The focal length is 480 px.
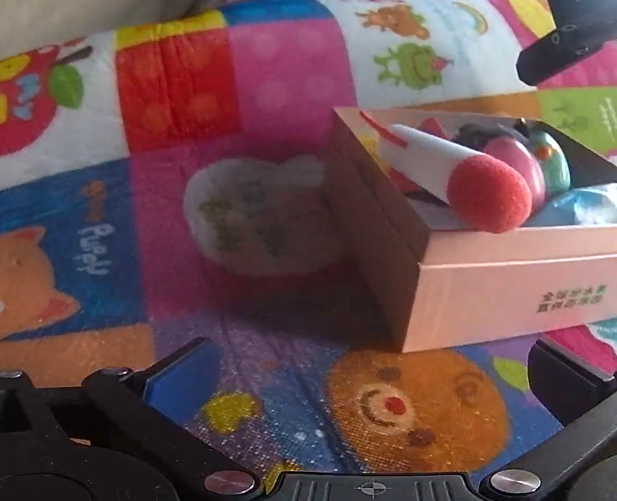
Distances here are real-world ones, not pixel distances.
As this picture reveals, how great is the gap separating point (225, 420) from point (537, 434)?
0.13m

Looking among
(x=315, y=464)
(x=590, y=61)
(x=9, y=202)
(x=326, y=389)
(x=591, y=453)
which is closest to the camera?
(x=591, y=453)

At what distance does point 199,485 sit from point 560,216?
23.7 centimetres

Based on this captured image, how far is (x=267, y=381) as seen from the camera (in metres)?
0.21

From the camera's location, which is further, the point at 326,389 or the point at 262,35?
the point at 262,35

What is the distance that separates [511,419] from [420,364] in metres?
0.05

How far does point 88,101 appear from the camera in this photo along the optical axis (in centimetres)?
35.8

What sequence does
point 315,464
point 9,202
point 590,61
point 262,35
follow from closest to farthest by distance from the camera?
point 315,464, point 9,202, point 262,35, point 590,61

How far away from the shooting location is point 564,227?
20.9 centimetres

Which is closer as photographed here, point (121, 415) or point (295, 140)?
point (121, 415)

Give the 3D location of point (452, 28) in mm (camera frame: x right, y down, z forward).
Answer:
(139, -220, 429)

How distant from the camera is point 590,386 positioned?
0.09 meters

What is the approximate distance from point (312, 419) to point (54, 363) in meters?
0.12

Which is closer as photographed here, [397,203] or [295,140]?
[397,203]

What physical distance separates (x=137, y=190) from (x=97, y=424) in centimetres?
29.7

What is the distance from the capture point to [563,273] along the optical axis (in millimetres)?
223

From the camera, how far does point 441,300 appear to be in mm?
216

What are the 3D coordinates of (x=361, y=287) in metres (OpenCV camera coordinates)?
(0.031, 0.021, 0.279)

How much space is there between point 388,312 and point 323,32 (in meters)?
0.27

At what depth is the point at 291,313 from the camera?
255mm

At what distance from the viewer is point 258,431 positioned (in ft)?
0.61

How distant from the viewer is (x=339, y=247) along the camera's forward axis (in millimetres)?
316

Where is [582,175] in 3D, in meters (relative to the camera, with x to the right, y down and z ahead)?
(0.208, -0.056, 0.326)
